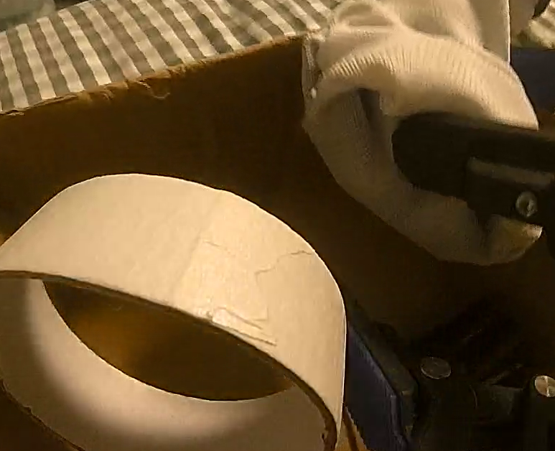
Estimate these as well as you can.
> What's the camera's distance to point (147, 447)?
110 mm
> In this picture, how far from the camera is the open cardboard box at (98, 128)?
130 mm
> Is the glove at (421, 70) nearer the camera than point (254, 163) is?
yes
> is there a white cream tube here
no
